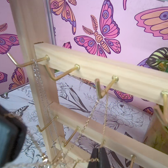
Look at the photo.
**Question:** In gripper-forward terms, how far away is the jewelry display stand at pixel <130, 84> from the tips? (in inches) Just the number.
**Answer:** 0.9

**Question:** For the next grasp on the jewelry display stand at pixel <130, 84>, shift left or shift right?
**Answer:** right

